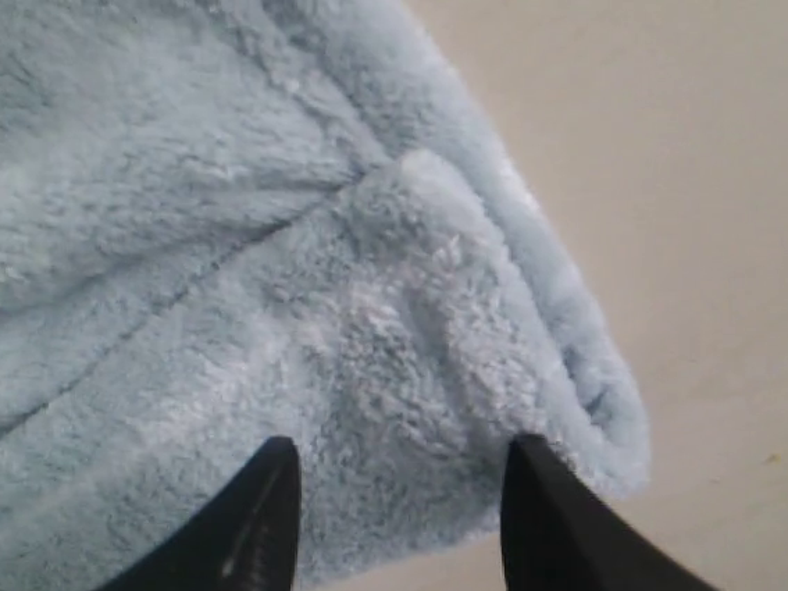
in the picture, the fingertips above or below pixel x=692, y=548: above
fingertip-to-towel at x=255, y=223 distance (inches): 2.1
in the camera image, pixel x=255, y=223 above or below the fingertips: above
